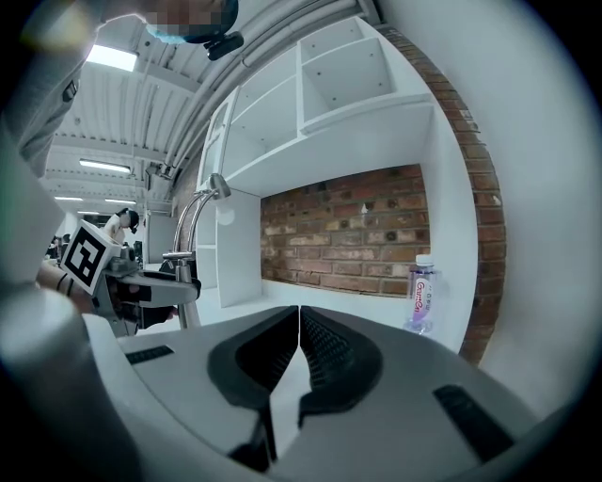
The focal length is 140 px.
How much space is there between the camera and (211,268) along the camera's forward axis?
0.697m

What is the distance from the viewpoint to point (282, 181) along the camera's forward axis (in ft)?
1.728

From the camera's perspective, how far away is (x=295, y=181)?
52.9cm

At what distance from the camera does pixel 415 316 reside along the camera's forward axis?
0.616 feet

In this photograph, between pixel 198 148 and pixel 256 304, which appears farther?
pixel 198 148

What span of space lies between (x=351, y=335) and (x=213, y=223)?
84.6cm

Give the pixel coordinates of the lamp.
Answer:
(188, 226)

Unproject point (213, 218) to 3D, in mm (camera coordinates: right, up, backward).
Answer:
(-493, 111, -709)

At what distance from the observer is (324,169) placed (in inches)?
17.43

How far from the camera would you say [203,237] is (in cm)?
66.9

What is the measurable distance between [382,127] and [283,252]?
0.627 meters

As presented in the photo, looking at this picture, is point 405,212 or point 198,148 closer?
point 405,212

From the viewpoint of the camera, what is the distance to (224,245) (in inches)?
20.70

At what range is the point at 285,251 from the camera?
705mm

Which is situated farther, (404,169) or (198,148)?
(198,148)

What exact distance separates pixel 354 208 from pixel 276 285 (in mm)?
474

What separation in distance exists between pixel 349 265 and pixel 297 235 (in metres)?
0.273

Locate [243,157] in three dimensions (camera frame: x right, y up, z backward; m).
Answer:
(-0.281, 0.387, -0.596)
